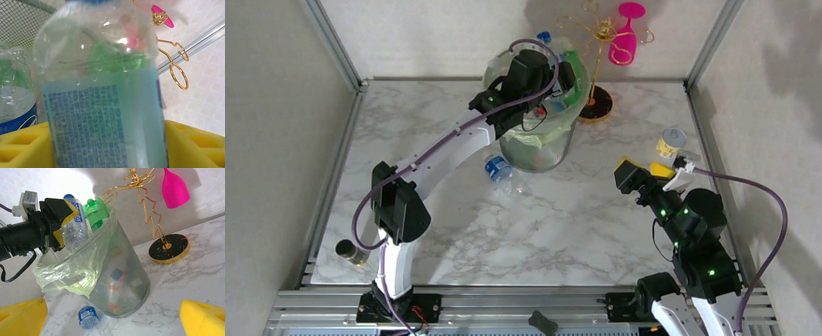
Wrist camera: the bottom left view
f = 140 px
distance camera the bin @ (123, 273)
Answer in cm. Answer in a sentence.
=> Measured from the camera, the bin @ (123, 273) is 35.6 centimeters away.
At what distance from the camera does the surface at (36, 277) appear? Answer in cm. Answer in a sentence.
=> The depth of the surface at (36, 277) is 31.4 centimeters.
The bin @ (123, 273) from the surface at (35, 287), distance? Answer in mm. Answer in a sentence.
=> The bin @ (123, 273) and the surface at (35, 287) sit about 783 millimeters from each other.
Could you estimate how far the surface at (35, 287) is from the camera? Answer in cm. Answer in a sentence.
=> The surface at (35, 287) sits 90.2 centimeters from the camera.
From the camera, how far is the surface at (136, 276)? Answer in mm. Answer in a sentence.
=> The camera is separated from the surface at (136, 276) by 394 millimeters.
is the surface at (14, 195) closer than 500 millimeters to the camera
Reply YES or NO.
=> NO.
